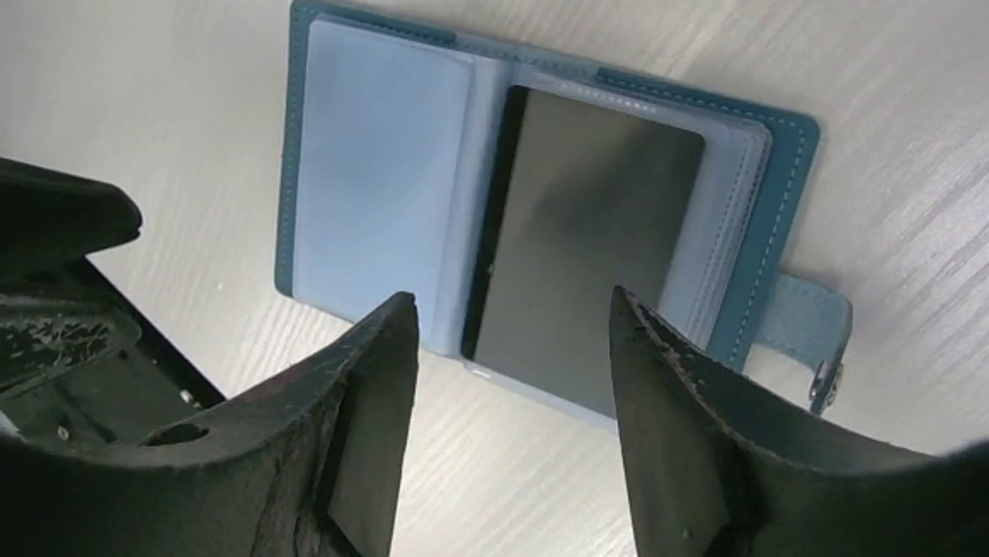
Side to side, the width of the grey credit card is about 5 cm.
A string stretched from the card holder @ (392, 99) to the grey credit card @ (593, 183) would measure 6 cm.
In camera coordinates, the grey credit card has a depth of 18 cm.
